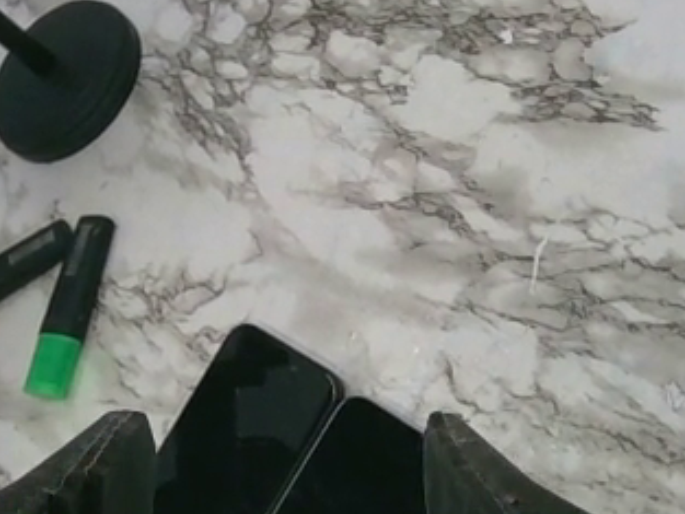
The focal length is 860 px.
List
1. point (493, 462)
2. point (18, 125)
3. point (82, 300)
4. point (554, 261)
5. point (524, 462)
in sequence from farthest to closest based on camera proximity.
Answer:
point (18, 125) → point (82, 300) → point (554, 261) → point (524, 462) → point (493, 462)

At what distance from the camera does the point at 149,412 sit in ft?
1.40

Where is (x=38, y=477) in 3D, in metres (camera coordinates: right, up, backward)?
(-0.039, -0.028, -0.107)

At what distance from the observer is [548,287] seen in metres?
0.36

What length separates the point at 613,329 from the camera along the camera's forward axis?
0.34 metres

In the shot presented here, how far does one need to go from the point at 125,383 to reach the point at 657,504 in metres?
0.26

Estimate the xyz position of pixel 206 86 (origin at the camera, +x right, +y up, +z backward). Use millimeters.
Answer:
(-78, 98, -500)

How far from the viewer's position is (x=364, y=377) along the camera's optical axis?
382 mm

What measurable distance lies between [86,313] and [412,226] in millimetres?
186

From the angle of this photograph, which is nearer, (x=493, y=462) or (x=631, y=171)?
(x=493, y=462)

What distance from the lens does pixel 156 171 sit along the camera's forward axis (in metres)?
0.49

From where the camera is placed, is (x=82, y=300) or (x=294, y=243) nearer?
(x=294, y=243)

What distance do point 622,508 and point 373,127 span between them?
218 millimetres

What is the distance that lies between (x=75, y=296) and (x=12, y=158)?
0.468 feet

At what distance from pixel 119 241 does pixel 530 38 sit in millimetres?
243

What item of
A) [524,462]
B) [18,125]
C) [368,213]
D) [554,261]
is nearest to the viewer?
[524,462]

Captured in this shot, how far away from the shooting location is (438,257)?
15.38 inches

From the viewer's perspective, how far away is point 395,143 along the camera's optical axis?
0.43m

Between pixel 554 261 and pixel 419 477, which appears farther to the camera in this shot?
pixel 554 261

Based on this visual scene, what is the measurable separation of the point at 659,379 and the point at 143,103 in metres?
0.34

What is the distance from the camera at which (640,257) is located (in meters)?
0.35

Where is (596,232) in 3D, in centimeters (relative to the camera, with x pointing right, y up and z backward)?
(10.6, 1.0, -36.3)

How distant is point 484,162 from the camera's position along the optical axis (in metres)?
0.40
